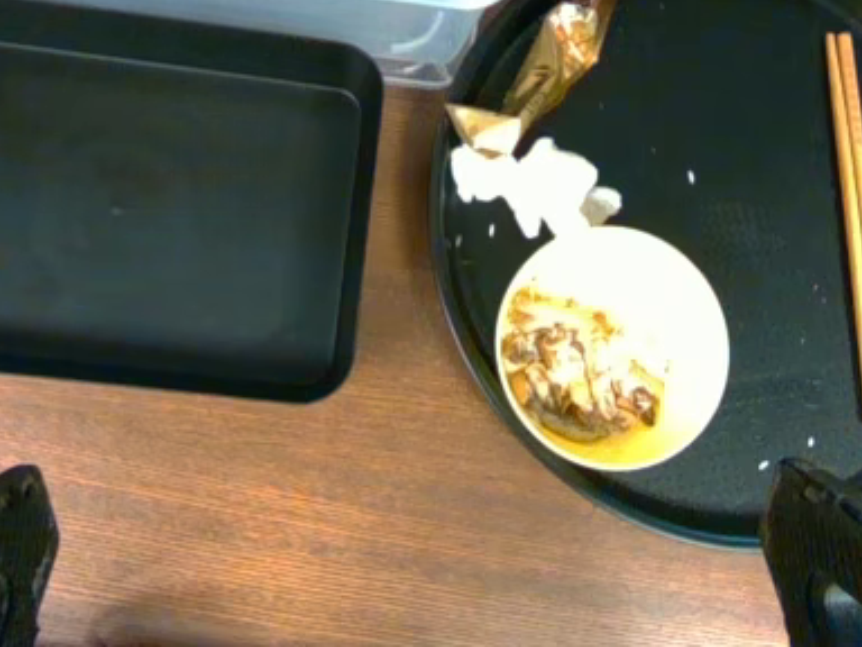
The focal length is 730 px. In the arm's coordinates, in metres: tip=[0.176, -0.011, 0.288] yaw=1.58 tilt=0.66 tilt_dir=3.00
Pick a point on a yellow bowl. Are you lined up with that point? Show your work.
Yellow bowl: pixel (604, 266)
Where the gripper would land, going straight down: (347, 414)
Error right in the image ≈ 0.134 m
Error up in the image ≈ 0.079 m
Image right, in the arm's axes = (cos(yaw), sin(yaw)) = (cos(1.58), sin(1.58)) = (-0.009, 1.000)
Image up, in the arm's axes = (-sin(yaw), cos(yaw)) = (-1.000, -0.009)
Move = error right · image right + error up · image up = 0.134 · (-0.009, 1.000) + 0.079 · (-1.000, -0.009) = (-0.080, 0.133) m
Goal = tip + move = (0.176, -0.011) + (-0.080, 0.133) = (0.096, 0.122) m
Distance to move = √((-0.080)² + 0.133²) = 0.155 m
Lined up (within 0.02 m)? 0.155 ≥ 0.02, so no
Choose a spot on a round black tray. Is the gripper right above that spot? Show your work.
Round black tray: pixel (694, 115)
Where the gripper would land, going straight down: (347, 414)
Error right in the image ≈ 0.207 m
Error up in the image ≈ 0.178 m
Image right, in the arm's axes = (cos(yaw), sin(yaw)) = (cos(1.58), sin(1.58)) = (-0.009, 1.000)
Image up, in the arm's axes = (-sin(yaw), cos(yaw)) = (-1.000, -0.009)
Move = error right · image right + error up · image up = 0.207 · (-0.009, 1.000) + 0.178 · (-1.000, -0.009) = (-0.180, 0.205) m
Goal = tip + move = (0.176, -0.011) + (-0.180, 0.205) = (-0.004, 0.194) m
Distance to move = √((-0.180)² + 0.205²) = 0.273 m
Lined up (within 0.02 m)? 0.273 ≥ 0.02, so no
